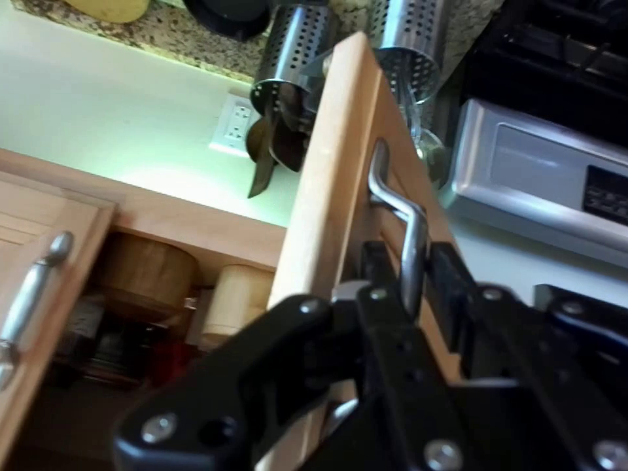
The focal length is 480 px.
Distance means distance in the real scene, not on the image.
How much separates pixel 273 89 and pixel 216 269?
1.232ft

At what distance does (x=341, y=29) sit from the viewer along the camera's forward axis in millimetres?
842

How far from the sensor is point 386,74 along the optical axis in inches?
26.00

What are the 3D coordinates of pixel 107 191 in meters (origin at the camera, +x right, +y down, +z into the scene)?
(-0.186, -0.040, 0.437)

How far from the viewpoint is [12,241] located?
1.309 ft

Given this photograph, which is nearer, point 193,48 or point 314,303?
point 314,303

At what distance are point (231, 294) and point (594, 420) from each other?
0.416 m

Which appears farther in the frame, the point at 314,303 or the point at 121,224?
the point at 121,224

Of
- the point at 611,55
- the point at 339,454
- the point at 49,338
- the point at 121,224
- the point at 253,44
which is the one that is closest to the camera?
the point at 339,454

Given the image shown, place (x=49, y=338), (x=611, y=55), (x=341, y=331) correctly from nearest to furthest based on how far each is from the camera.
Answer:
1. (x=341, y=331)
2. (x=49, y=338)
3. (x=611, y=55)

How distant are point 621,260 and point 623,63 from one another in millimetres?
322

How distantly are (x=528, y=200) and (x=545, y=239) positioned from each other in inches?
3.66

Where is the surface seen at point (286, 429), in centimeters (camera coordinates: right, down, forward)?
(-0.7, 4.6, 11.3)

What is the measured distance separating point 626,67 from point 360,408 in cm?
89.6

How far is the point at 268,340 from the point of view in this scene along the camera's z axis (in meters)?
0.105

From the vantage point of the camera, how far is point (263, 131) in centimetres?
79.0

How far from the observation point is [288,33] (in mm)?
775

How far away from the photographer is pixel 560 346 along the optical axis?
0.097m

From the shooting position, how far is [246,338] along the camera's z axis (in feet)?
0.350

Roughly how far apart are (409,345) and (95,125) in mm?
812

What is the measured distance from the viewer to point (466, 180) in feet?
2.371

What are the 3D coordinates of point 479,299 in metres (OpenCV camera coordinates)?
(0.044, 0.017, 0.127)

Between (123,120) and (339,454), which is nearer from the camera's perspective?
(339,454)
